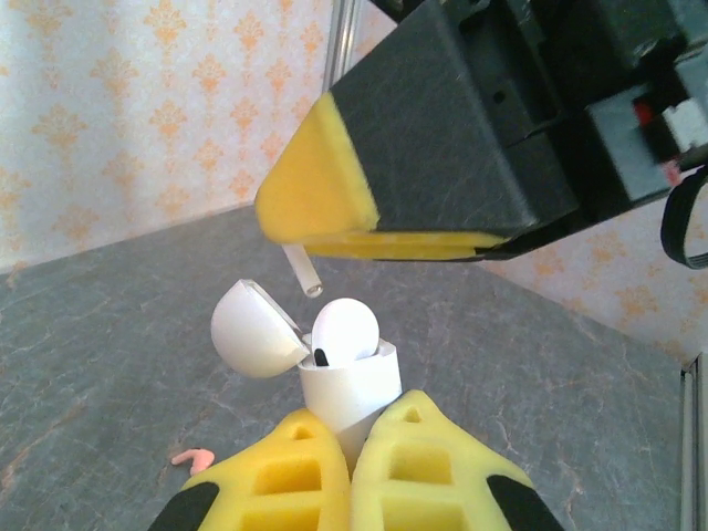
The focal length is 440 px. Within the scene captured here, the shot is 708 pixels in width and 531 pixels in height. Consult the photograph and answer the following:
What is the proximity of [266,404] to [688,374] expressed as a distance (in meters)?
0.58

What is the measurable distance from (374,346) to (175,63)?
0.63m

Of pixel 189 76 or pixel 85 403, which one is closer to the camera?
pixel 85 403

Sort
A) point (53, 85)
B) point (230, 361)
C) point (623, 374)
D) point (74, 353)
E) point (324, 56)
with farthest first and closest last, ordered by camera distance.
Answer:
1. point (324, 56)
2. point (623, 374)
3. point (53, 85)
4. point (74, 353)
5. point (230, 361)

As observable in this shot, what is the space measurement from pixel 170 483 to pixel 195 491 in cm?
32.7

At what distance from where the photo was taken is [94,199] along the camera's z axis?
0.58 metres

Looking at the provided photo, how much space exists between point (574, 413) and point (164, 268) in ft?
1.75

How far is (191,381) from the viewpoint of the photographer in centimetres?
42.5

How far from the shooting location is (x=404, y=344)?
530mm

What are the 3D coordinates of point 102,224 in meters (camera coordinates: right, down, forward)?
(-0.344, -0.059, 0.604)

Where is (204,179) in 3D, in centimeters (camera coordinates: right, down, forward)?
(-23.8, -14.3, 71.5)

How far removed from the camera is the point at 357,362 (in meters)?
0.09

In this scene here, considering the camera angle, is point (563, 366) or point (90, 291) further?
point (563, 366)

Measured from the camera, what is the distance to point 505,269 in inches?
30.38

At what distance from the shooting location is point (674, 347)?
651 mm

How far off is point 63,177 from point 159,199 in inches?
5.57

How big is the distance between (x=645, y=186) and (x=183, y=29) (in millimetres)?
643

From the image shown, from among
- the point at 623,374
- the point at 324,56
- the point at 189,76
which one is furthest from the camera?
the point at 324,56

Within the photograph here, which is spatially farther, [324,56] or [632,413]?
[324,56]

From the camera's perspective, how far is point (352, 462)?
84mm

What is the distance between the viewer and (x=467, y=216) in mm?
96

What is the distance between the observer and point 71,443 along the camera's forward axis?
1.144 feet

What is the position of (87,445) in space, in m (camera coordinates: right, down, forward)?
(-0.211, 0.145, 0.349)
